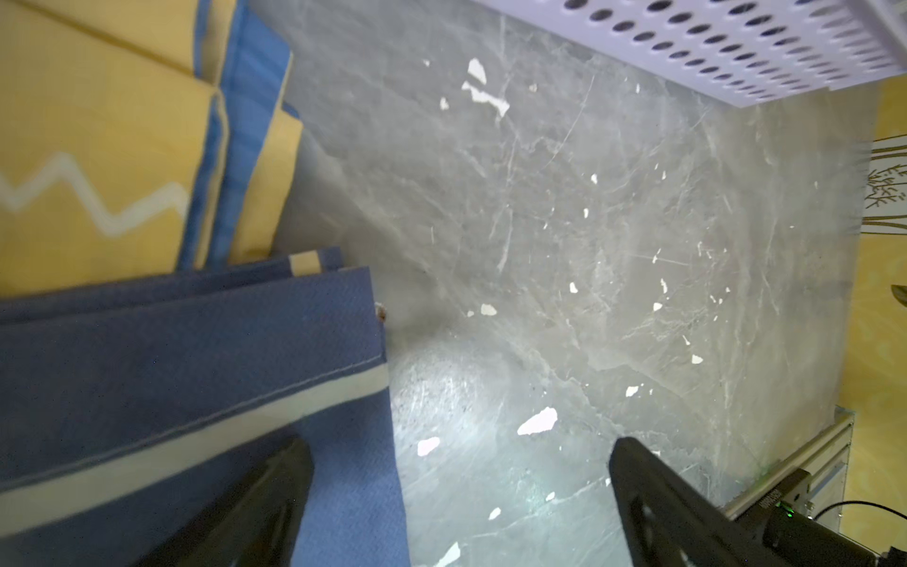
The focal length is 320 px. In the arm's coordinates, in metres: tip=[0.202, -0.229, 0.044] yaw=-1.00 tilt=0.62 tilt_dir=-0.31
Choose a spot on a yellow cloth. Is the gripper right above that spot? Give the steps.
Yellow cloth: pixel (102, 115)
Going straight down, the gripper lands at: (410, 398)
Gap right in the picture ≈ -0.075 m
Gap up in the picture ≈ 0.085 m
Picture right, in the arm's axes = (cos(yaw), sin(yaw)) = (cos(-1.00), sin(-1.00)) = (0.540, -0.841)
Picture up, in the arm's axes = (-sin(yaw), cos(yaw)) = (0.841, 0.540)
Move = gap right · picture right + gap up · picture up = -0.075 · (0.540, -0.841) + 0.085 · (0.841, 0.540) = (0.031, 0.109) m
Target = tip + move = (0.202, -0.229) + (0.031, 0.109) = (0.233, -0.120) m
Length of the move = √(0.031² + 0.109²) = 0.113 m
Lined up (within 0.02 m)? 0.113 ≥ 0.02, so no
